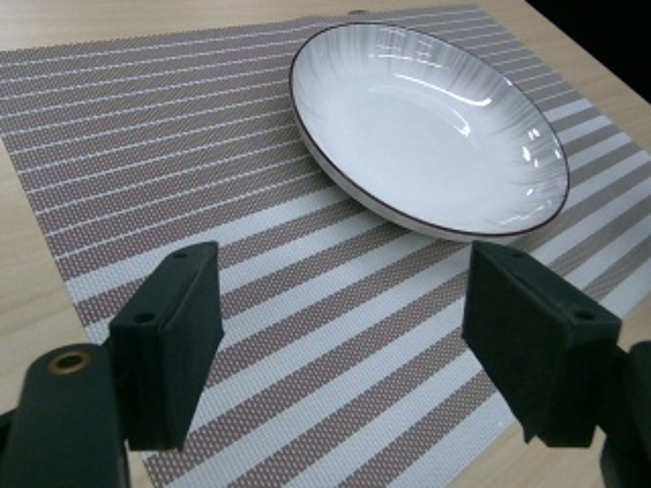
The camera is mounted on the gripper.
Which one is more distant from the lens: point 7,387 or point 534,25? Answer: Point 534,25 is further away.
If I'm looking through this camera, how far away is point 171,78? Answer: About 10.6 in from the camera.
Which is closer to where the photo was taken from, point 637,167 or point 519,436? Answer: Point 519,436, it seems.
